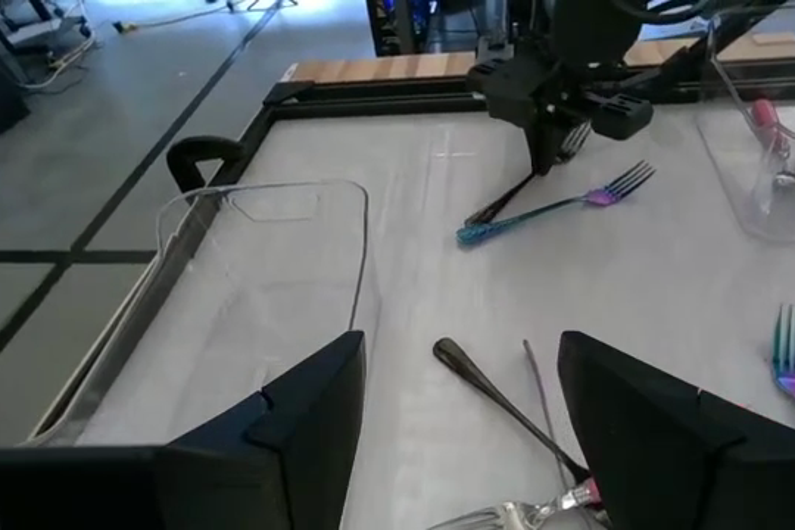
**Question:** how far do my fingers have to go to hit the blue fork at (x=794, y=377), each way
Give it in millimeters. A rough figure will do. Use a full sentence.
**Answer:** The displacement from the fingertips to the blue fork at (x=794, y=377) in the end-effector frame is 264 mm right, 137 mm down and 201 mm forward.

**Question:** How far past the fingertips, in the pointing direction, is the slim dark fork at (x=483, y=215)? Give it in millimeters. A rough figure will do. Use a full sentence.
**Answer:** The remaining forward travel before the fingers are even with the slim dark fork at (x=483, y=215) is 393 mm.

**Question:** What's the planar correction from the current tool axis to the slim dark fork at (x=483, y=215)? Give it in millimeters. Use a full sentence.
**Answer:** In the end effector's frame, pointing the fingers straight at the slim dark fork at (x=483, y=215) calls for a shift of 57 mm right and 63 mm down.

